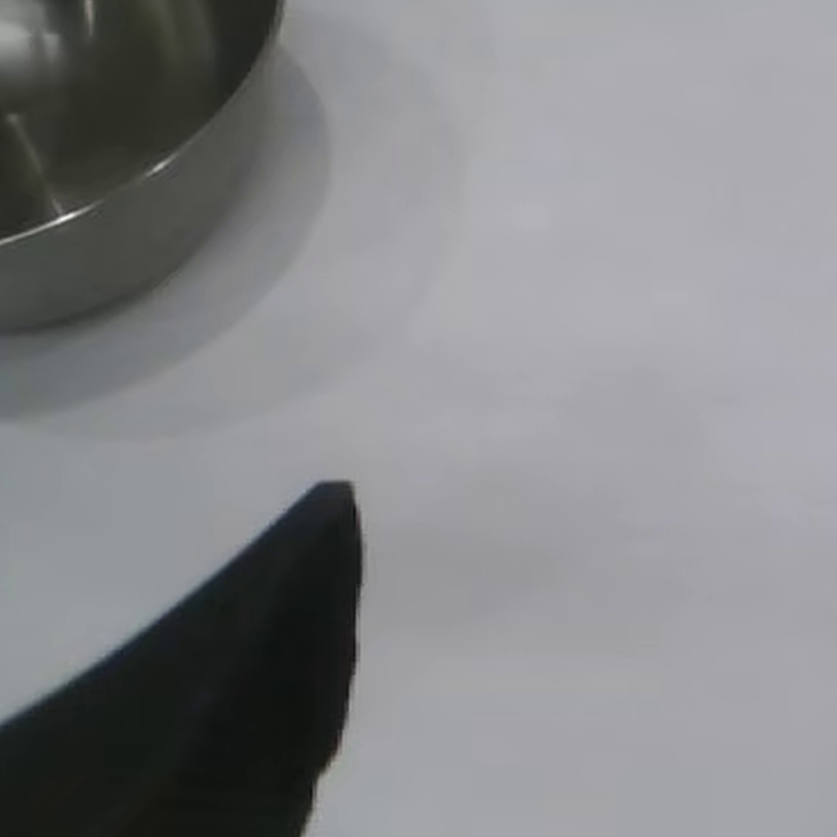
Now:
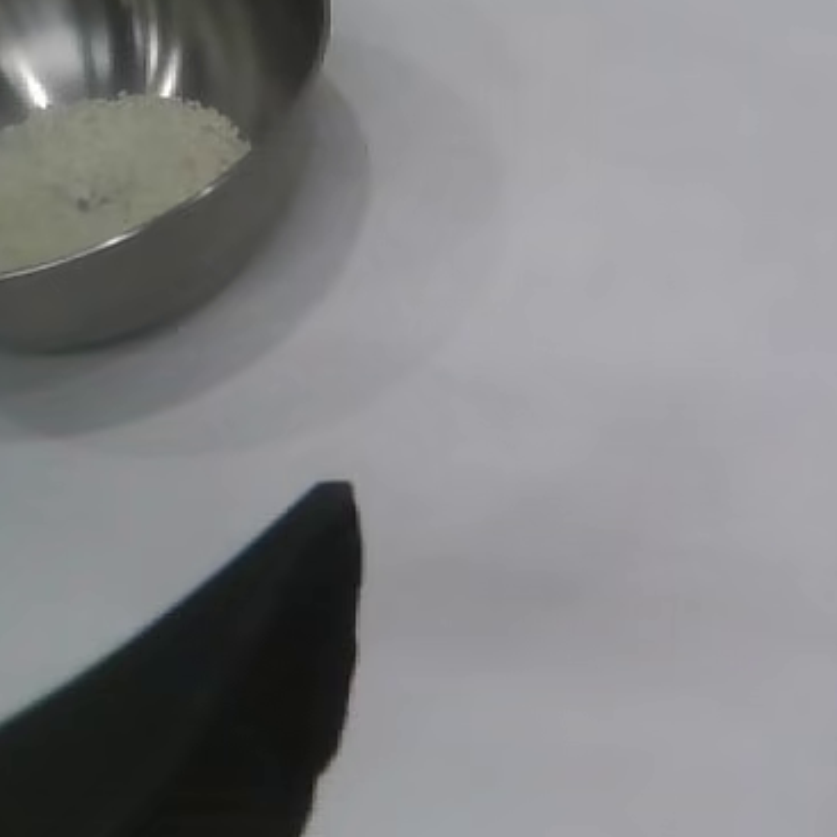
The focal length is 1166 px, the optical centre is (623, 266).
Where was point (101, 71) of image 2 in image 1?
[50, 53]
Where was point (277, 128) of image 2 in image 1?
[231, 101]
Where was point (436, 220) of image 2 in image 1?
[399, 194]
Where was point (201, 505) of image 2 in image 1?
[165, 484]
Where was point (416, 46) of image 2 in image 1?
[374, 19]
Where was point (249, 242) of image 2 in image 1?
[207, 219]
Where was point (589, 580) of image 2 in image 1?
[559, 550]
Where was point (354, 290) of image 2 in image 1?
[316, 266]
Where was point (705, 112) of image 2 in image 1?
[669, 82]
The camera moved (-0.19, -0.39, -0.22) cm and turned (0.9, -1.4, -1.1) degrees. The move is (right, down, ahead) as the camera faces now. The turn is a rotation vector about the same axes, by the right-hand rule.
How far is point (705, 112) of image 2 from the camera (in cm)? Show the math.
Match in image 1: (669, 82)
Lens distortion: small
With the camera's turn undone = (669, 82) rotated by (-0.9, 1.4, 1.1) degrees = (701, 102)
Shift in y = 102 − 112 = -10 px
Pixels from centre = 102 − 266 = -164 px
Depth = (focal length × move down − pixels from centre × move ahead) ÷ shift = (1166 × (-0.39) − (-164) × (-0.22)) ÷ (-10) = (-454.74 − 36.08) ÷ (-10) = -490.82 ÷ (-10) = 49.1 cm
